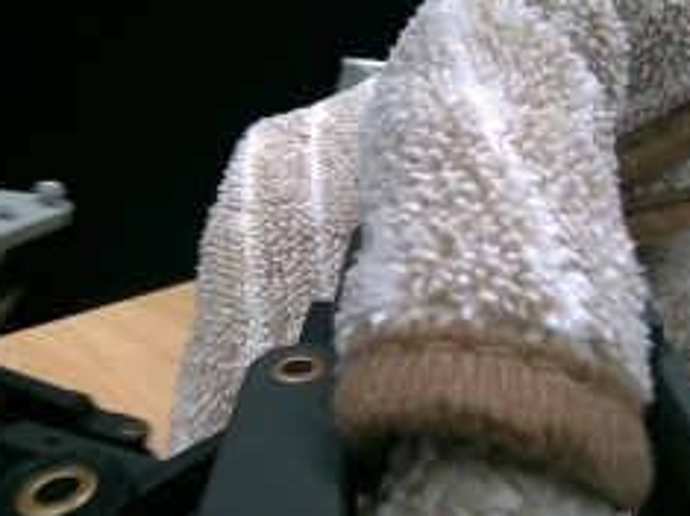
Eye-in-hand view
Is it the case that the point at [118, 33] lies farther from the camera than the point at [556, 488]?
(1) Yes (2) No
(1) Yes
Tell me how far into the scene the point at [121, 150] sits, measured from the camera.
(1) 30 cm (2) 119 cm (3) 15 cm (4) 60 cm
(2) 119 cm
Work out how far the point at [45, 156] is from the camera's viewpoint.
(1) 194 cm (2) 110 cm (3) 62 cm (4) 35 cm
(2) 110 cm
What's the depth to the point at [83, 127]?
(1) 436 cm (2) 57 cm (3) 222 cm (4) 113 cm
(4) 113 cm
How far is the point at [95, 221] from where the picture was taken?
(1) 119 cm (2) 255 cm
(1) 119 cm
What is the depth value of the point at [118, 262]?
(1) 125 cm (2) 253 cm
(1) 125 cm
